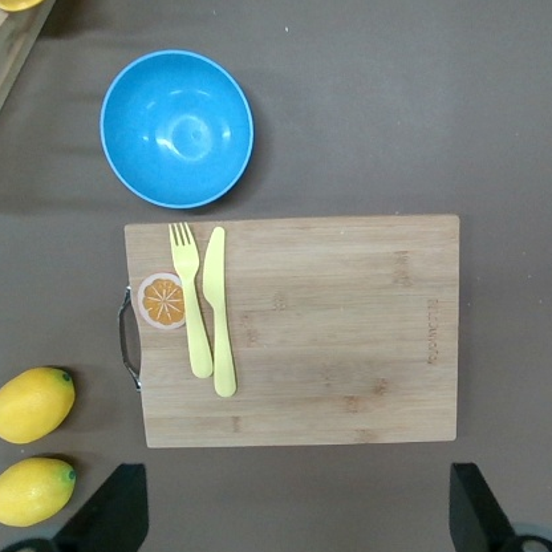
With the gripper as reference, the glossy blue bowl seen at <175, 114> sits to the left.
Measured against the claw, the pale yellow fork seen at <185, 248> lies left.
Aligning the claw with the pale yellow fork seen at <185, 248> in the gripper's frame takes 0.134 m to the left and 0.063 m up.
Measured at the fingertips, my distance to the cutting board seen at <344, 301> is 0.355 m.
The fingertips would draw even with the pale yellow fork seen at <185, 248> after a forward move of 0.347 m.
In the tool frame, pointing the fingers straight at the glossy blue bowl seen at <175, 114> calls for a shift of 0.137 m to the left and 0.189 m up.
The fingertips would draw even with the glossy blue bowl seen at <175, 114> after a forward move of 0.335 m.
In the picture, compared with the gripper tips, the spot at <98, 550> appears lower.
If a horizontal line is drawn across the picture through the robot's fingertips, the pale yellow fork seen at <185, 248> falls above it.
